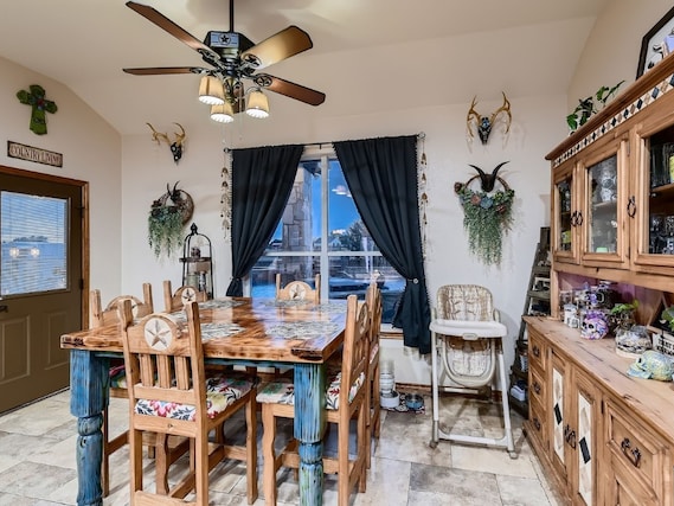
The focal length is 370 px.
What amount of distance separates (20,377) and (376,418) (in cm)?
325

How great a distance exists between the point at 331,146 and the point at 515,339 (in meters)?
2.63

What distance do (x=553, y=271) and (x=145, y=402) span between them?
106 inches

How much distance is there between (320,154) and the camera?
12.8ft

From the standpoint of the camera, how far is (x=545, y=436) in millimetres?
2200

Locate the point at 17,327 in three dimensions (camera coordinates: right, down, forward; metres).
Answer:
(-2.89, 0.68, 3.42)

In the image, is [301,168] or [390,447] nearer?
[390,447]

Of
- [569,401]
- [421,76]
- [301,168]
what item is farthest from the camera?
[301,168]

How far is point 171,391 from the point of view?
5.66 feet

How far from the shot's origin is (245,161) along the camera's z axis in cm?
402

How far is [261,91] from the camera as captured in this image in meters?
2.37

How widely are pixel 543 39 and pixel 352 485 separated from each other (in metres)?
3.42

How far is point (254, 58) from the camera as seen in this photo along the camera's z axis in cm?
210

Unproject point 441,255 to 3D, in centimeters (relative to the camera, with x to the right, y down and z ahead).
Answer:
(103, 2, 354)

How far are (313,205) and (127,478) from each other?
9.11ft

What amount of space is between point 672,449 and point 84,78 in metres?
4.98

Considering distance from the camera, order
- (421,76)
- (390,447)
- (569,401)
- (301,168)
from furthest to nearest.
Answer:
(301,168) → (421,76) → (390,447) → (569,401)

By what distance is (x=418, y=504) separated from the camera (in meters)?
2.01

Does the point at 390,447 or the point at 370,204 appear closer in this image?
the point at 390,447

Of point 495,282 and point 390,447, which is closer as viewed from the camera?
point 390,447

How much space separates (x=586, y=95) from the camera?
281 cm

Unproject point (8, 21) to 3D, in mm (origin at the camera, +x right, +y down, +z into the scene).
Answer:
(-2510, -1771, 2901)

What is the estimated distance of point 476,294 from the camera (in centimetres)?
321
